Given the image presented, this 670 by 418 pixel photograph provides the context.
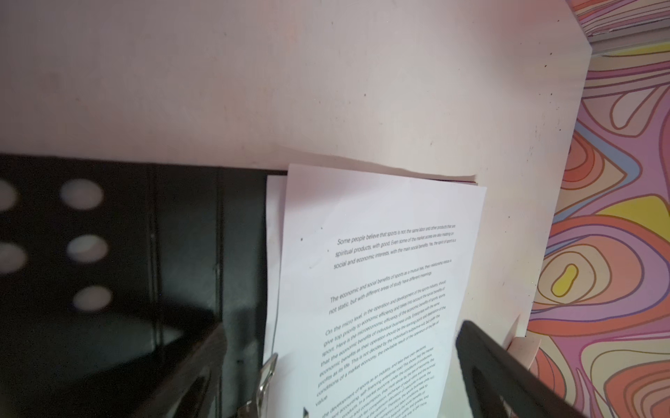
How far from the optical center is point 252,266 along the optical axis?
3.90 inches

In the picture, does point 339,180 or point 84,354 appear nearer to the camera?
point 84,354

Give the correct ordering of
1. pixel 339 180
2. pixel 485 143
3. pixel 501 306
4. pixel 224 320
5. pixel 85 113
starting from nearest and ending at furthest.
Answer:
pixel 85 113 → pixel 224 320 → pixel 339 180 → pixel 485 143 → pixel 501 306

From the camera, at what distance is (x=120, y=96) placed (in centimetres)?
6.7

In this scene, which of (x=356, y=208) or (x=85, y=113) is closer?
(x=85, y=113)

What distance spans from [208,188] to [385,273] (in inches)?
4.80

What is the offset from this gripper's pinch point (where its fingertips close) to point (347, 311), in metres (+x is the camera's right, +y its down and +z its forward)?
(0.007, 0.009, 0.049)

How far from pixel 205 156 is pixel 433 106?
0.149 metres

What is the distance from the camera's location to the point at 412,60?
141mm

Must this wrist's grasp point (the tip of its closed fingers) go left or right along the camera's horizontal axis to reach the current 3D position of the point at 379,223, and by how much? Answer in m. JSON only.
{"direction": "right", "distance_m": 0.027}

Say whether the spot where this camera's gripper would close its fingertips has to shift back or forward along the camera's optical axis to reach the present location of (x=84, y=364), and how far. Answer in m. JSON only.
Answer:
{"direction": "back", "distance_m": 0.023}

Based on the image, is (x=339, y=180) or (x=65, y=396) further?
(x=339, y=180)

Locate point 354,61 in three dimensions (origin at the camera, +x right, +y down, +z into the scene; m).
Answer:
(0.008, -0.066, 0.115)

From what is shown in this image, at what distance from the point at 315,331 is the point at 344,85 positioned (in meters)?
0.122

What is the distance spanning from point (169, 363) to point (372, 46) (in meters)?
0.157

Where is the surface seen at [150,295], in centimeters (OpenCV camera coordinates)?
(-6.3, 2.8, 7.8)

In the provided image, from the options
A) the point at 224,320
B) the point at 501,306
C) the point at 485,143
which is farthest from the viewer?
the point at 501,306

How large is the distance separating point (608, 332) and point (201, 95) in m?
0.904

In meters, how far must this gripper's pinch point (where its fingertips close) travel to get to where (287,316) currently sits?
0.031

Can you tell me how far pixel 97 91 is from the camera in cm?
6.3

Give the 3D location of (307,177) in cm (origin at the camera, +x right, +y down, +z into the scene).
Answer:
(-1.4, -1.2, 10.8)

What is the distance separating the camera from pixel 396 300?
0.178 m

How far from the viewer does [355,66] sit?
0.116 m

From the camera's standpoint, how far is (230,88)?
83mm

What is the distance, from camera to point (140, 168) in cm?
7.1

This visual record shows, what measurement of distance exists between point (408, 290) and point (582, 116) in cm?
68.1

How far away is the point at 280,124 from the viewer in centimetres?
9.7
